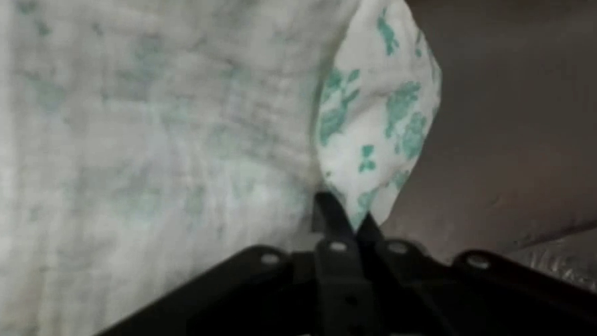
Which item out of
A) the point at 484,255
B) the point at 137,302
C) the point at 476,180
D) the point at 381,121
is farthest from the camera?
the point at 476,180

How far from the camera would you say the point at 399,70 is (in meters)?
0.155

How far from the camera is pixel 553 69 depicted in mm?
403

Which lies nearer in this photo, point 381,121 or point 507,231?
point 381,121

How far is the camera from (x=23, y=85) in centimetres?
14.6

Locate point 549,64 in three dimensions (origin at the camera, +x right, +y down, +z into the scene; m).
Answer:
(0.192, -0.080, 0.401)

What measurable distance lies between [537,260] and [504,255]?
0.107ft

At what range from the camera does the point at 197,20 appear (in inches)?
5.99

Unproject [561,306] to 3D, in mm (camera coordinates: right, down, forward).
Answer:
(55, 29, 109)

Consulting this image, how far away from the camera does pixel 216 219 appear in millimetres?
170

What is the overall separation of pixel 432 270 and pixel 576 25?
1.166 ft

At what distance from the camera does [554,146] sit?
1.396 feet

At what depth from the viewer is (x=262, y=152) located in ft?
0.547

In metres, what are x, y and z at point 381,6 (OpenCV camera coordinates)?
(0.025, -0.049, 0.153)

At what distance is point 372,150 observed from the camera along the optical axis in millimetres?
158

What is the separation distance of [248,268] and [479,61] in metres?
0.325

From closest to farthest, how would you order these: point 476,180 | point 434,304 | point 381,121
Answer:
point 434,304 → point 381,121 → point 476,180

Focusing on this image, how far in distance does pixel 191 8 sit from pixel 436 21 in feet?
0.854

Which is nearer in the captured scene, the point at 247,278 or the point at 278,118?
the point at 247,278

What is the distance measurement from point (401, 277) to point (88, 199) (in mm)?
108

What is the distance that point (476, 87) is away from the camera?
0.391m

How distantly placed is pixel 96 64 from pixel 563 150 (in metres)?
0.396

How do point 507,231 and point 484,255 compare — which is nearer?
point 484,255
